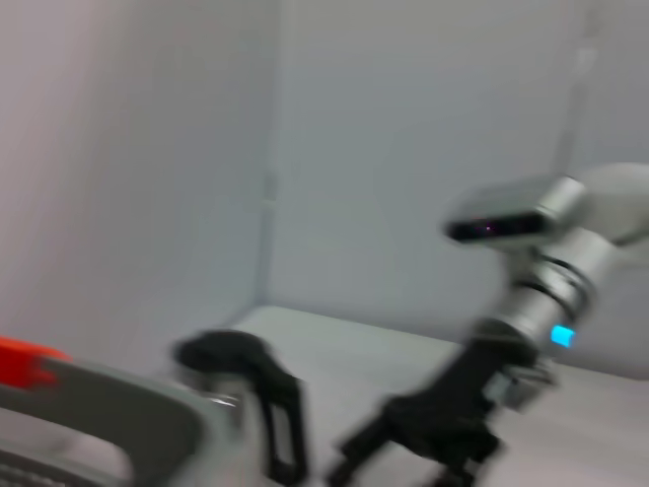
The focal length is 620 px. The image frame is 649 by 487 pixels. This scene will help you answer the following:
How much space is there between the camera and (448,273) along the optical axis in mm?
839

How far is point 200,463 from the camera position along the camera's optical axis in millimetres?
245

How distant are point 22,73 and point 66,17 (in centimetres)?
6.1

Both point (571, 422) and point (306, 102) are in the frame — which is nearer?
point (571, 422)

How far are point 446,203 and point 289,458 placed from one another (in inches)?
17.26

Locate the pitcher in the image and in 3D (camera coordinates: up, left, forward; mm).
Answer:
(238,359), at (-90, 63, 494)

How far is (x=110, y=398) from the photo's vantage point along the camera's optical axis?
1.017ft

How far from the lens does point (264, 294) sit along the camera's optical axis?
3.045ft

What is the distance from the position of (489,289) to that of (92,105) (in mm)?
547

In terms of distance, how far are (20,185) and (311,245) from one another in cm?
47.7

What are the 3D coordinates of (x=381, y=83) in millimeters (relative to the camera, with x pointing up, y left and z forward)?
(213, -84, 806)

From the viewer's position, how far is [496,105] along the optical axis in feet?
2.532

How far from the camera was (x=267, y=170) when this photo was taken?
87.5 centimetres

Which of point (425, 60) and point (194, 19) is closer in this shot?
point (194, 19)

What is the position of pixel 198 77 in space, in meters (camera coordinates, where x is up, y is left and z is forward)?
(0.182, 0.128, 0.665)

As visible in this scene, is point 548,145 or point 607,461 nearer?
point 607,461

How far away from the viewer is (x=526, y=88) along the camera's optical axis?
2.485 feet

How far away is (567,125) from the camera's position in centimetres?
75.4
